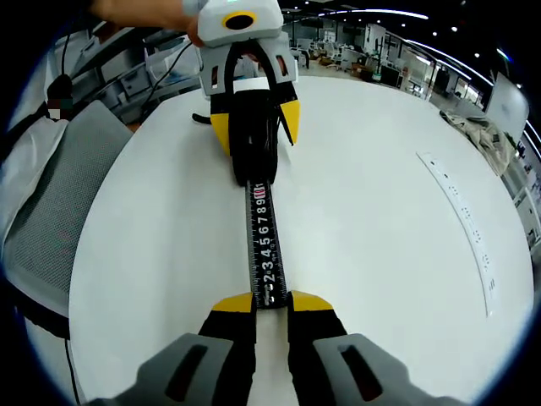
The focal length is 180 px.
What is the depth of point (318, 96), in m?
0.344
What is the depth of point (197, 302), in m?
0.123
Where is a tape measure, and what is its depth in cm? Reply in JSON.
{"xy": [267, 278], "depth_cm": 12.1}
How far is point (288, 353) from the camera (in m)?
0.097
